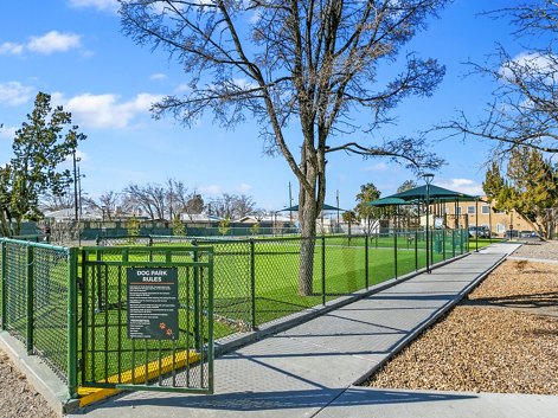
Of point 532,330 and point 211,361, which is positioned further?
point 532,330

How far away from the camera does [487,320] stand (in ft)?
26.3

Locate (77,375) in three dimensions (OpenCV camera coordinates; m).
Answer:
(-1.82, 1.51, 4.16)

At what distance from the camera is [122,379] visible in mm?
4450

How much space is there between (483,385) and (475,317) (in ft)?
12.0

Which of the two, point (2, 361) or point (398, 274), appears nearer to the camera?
point (2, 361)

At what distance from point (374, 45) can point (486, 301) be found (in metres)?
5.69

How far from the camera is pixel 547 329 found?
23.9 feet

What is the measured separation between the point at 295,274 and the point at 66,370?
9.84m

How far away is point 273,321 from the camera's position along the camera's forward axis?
723 cm

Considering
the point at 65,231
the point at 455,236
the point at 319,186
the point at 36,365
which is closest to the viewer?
the point at 36,365

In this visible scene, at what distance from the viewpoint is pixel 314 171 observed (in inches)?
388

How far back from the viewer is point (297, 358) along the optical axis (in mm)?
5564

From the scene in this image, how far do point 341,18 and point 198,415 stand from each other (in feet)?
28.6

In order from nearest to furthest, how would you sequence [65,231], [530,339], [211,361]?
1. [211,361]
2. [530,339]
3. [65,231]

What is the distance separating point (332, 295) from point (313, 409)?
5.83m

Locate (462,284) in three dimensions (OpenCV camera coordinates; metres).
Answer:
(4.60, 1.91, 12.04)

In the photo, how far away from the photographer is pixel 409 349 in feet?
20.1

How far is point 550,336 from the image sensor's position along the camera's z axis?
22.5 feet

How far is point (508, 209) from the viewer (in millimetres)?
43120

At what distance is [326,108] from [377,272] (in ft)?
22.9

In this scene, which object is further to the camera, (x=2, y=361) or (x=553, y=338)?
(x=553, y=338)

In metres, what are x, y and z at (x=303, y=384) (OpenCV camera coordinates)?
(0.25, 1.74, 4.67)
